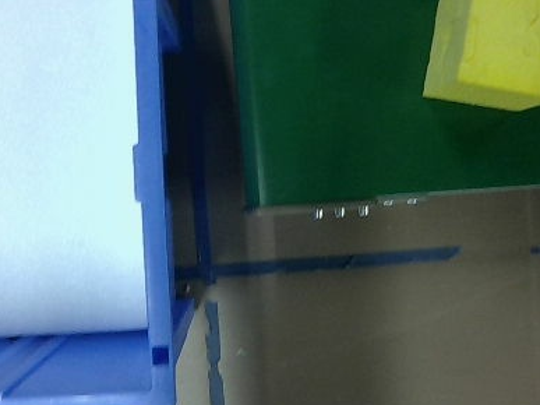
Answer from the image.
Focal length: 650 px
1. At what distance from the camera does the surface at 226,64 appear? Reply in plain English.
Somewhere near 18.4 in.
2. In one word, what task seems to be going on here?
Unclear
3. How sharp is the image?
Slightly soft and grainy
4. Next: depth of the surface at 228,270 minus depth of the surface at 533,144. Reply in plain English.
Around 2.7 in, I think.
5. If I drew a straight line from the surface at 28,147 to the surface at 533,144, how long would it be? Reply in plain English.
The distance is about 12.8 in.
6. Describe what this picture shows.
A blue plastic frame or container with a white surface sits beside a green surface with a yellow block on it, above a brownish-grey surface marked with strips of dark blue tape.
